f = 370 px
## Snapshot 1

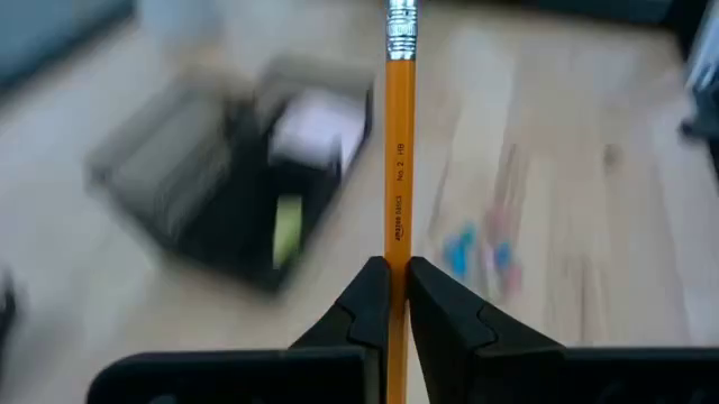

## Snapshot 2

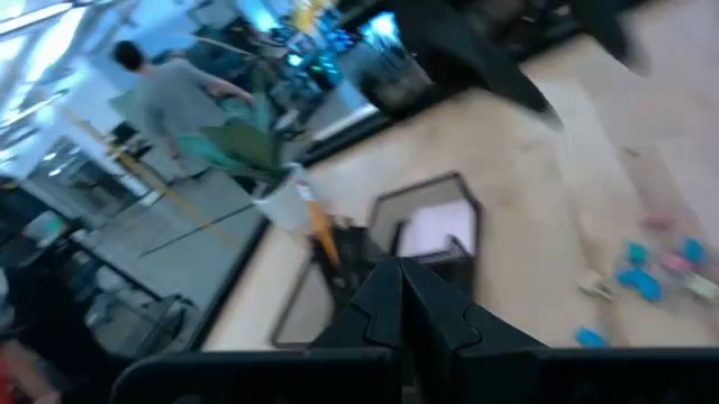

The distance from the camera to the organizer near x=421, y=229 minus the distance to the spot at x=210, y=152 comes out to -0.182 m.
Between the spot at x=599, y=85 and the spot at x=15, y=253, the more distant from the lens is the spot at x=15, y=253.
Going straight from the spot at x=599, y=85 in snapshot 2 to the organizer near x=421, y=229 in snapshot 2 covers 0.256 m.
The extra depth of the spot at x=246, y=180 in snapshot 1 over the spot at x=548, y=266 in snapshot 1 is 0.053 m.
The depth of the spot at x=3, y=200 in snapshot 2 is 2.098 m.
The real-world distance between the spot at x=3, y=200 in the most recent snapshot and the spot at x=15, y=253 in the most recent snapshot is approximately 0.318 m.
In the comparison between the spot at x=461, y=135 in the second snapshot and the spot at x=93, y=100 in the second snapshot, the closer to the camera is the spot at x=461, y=135 in the second snapshot.
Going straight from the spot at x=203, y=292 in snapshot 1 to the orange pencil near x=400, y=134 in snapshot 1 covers 0.229 m.
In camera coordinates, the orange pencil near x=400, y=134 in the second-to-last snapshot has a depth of 0.090 m.
